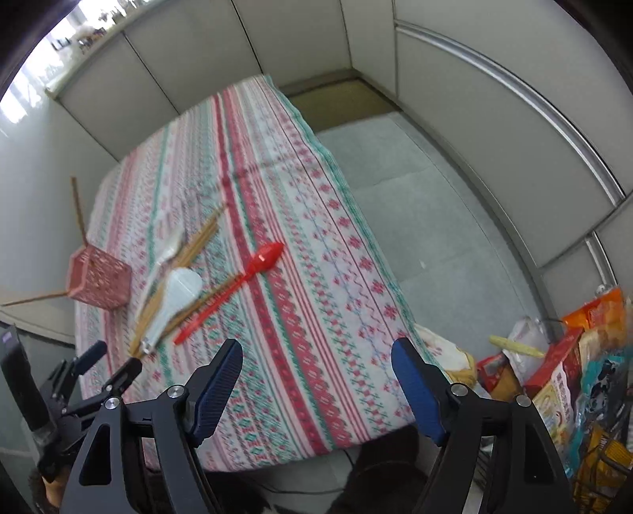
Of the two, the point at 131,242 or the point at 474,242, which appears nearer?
the point at 131,242

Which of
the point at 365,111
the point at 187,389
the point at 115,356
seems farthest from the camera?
the point at 365,111

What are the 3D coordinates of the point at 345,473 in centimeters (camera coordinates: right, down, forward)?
(7.5, 51.8, 49.3)

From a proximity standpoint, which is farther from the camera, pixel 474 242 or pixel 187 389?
pixel 474 242

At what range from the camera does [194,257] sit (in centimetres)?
30.7

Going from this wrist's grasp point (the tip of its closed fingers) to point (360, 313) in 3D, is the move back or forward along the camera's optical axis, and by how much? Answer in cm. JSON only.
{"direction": "forward", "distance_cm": 11.6}

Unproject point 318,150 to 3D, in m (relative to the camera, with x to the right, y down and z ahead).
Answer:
(0.001, -0.190, 0.326)

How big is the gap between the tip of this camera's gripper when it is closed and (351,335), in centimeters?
11.8

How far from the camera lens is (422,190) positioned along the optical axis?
24.96 inches

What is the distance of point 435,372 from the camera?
0.081 metres

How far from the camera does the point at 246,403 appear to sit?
0.236 meters

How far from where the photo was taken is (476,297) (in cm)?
51.3

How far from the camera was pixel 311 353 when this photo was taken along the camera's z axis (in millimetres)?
242

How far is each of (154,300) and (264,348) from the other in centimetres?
19.1

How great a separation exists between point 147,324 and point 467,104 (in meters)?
0.798

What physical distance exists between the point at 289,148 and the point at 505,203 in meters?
0.531

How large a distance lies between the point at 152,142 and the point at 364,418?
0.775 metres

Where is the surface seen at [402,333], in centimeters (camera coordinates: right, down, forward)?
(8.6, 5.6, 23.4)

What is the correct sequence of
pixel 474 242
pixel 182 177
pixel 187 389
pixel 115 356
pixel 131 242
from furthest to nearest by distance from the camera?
pixel 474 242 > pixel 182 177 > pixel 131 242 > pixel 115 356 > pixel 187 389

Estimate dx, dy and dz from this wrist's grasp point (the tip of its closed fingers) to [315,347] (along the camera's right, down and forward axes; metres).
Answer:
(-0.004, 0.034, 0.114)

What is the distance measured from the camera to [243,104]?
429 mm

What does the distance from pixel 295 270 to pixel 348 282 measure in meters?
0.061

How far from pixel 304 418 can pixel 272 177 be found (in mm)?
308

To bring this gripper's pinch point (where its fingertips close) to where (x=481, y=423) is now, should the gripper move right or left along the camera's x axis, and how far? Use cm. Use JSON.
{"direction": "right", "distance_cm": 4.9}

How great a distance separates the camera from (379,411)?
210 millimetres

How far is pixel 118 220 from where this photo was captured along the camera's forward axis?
0.401 m

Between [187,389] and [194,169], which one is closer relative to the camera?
[187,389]
